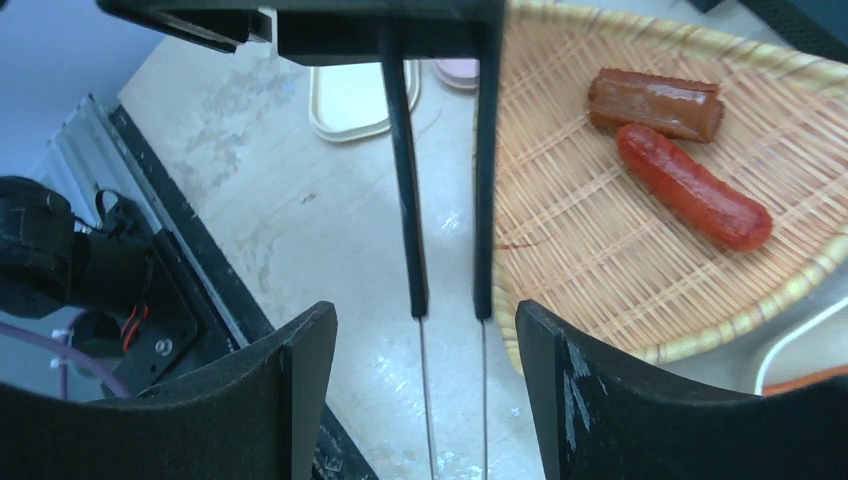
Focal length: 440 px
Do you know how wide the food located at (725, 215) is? About 2.6 cm.
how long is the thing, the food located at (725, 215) About 9.2 cm.
